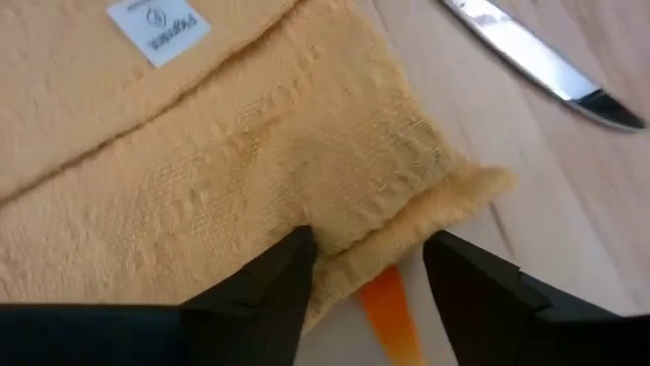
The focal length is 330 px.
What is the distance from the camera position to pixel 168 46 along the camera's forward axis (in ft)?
0.41

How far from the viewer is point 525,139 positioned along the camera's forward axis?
130mm

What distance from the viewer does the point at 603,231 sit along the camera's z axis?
0.402 ft

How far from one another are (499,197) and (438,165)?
0.04m

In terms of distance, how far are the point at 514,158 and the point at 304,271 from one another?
0.310 feet

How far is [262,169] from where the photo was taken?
0.351 ft

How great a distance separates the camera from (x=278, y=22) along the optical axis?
0.402 ft

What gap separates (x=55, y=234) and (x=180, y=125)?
0.05 metres

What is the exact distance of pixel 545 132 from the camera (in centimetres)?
13.2

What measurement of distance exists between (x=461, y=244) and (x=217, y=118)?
87 mm

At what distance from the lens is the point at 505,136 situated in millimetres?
130

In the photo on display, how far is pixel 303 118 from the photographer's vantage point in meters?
0.11

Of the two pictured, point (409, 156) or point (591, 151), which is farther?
point (591, 151)

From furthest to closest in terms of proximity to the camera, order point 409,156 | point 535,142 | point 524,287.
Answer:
point 535,142 → point 409,156 → point 524,287

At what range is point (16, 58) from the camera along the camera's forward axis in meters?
0.12

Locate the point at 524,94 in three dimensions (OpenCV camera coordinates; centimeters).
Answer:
(8.2, -3.9, 13.7)

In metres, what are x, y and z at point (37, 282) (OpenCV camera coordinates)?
(-0.090, 0.030, 0.100)

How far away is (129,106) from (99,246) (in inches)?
1.94

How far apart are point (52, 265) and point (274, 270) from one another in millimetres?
80

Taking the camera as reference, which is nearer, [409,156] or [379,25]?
[409,156]

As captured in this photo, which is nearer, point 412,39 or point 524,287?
point 524,287

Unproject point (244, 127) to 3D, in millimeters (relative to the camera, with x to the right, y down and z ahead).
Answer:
(-28, -20, 111)

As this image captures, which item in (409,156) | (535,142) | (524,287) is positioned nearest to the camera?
(524,287)
